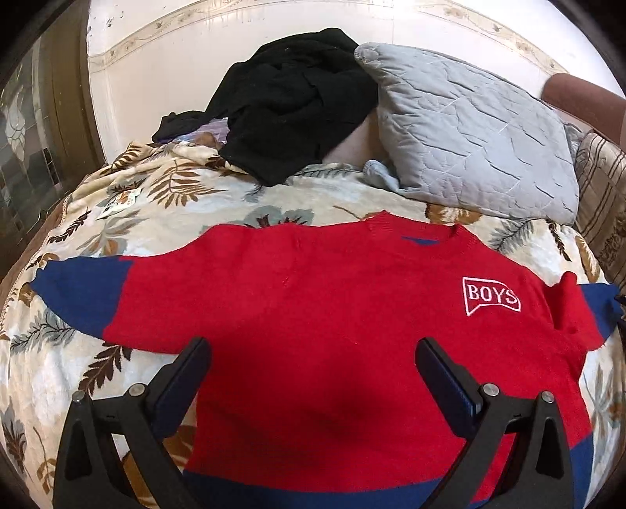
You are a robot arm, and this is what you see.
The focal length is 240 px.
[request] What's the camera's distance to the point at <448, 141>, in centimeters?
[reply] 30.2 centimeters.
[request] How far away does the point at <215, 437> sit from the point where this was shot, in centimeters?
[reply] 13.1 centimeters.
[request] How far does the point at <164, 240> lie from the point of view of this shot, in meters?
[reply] 0.283 meters.
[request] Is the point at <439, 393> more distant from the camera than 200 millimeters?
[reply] No.
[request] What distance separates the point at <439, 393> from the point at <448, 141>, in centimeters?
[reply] 37.9 centimeters.
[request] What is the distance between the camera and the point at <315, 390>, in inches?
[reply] 6.4 inches.
